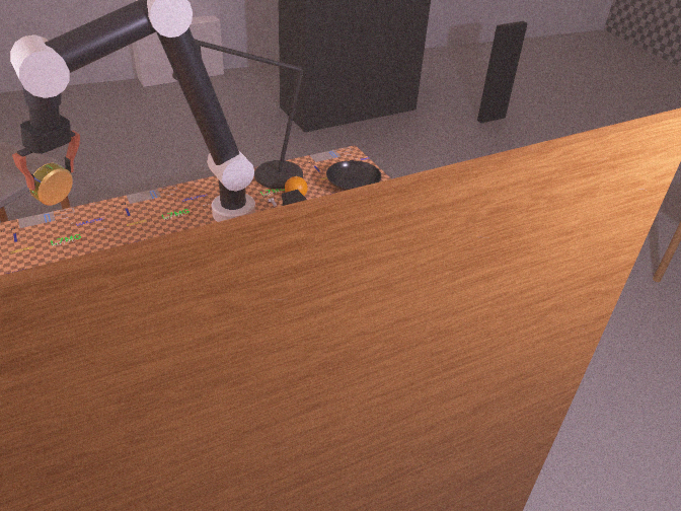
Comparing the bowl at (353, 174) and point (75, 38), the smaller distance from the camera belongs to point (75, 38).
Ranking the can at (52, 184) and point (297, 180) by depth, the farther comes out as point (297, 180).
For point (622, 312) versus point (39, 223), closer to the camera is point (39, 223).
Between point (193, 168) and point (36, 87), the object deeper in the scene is point (193, 168).
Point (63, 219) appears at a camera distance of 1.5 m.
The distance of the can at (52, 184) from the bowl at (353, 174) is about 0.8 m.
